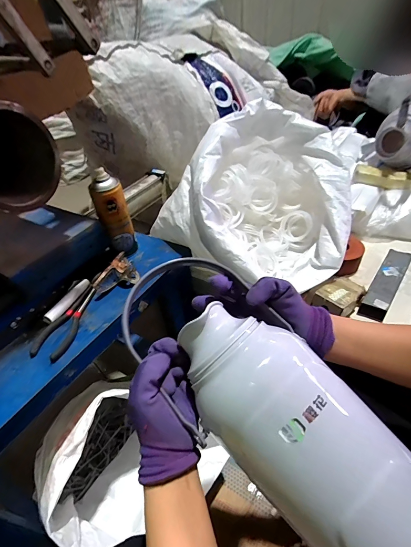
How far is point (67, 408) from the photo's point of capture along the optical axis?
671 millimetres

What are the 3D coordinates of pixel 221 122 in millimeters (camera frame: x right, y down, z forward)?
(30, -296, 657)

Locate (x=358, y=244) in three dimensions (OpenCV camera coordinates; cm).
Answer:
(33.2, -5.6, 69.1)

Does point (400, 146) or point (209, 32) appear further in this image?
point (209, 32)

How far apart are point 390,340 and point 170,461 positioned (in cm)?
30.1

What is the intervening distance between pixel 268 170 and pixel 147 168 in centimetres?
36.6

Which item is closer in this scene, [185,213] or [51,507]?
[51,507]

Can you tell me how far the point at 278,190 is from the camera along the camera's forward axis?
2.346ft

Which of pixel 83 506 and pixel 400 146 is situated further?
pixel 400 146

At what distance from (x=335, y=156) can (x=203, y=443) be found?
60.4cm

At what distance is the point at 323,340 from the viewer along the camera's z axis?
385 mm

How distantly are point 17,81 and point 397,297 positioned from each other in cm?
82.8

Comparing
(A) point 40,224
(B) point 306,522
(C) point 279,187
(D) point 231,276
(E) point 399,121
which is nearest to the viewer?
(B) point 306,522

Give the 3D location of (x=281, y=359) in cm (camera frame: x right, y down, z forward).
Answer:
(7.8, 9.1, 30.8)

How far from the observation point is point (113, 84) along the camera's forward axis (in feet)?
2.385

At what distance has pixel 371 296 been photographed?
1.930ft

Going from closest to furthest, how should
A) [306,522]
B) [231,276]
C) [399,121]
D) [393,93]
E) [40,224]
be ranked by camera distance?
1. [306,522]
2. [231,276]
3. [40,224]
4. [399,121]
5. [393,93]

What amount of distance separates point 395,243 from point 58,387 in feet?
2.599

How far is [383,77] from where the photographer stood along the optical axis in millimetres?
1067

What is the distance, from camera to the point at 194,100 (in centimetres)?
84.0

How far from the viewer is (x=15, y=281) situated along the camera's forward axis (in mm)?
486

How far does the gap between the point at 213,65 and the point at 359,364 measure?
35.27 inches

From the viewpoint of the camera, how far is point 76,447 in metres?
0.510
